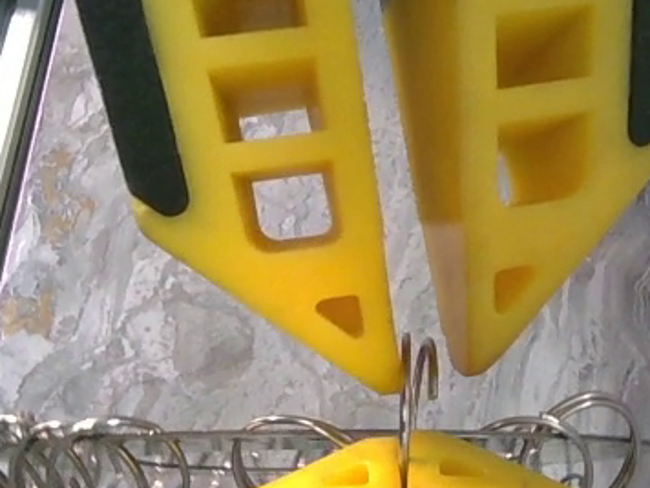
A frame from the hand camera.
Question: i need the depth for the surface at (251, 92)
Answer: 7.8 centimeters

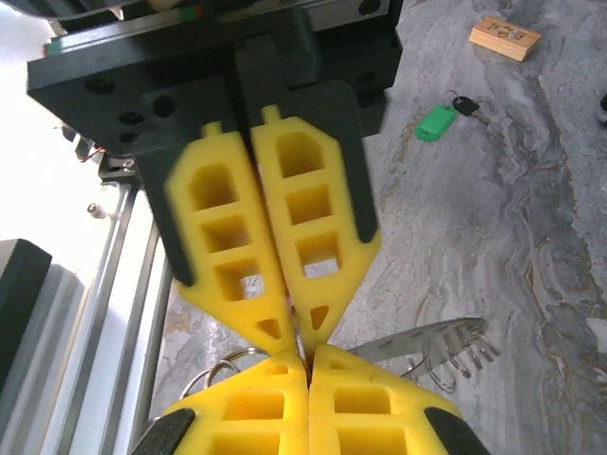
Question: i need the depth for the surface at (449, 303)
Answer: 25.1 centimeters

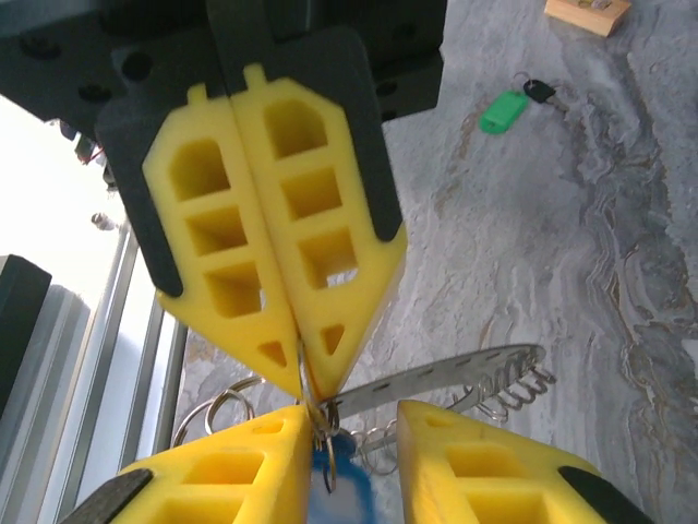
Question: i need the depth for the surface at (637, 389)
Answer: 22.0 centimeters

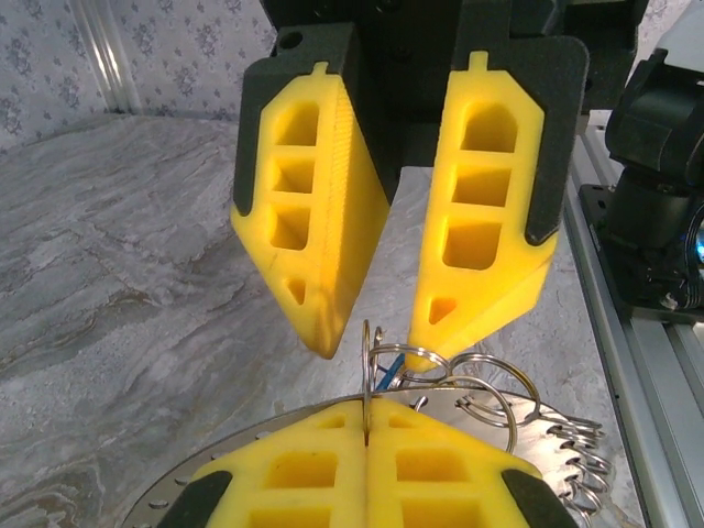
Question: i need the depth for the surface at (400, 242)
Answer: 39.9 centimeters

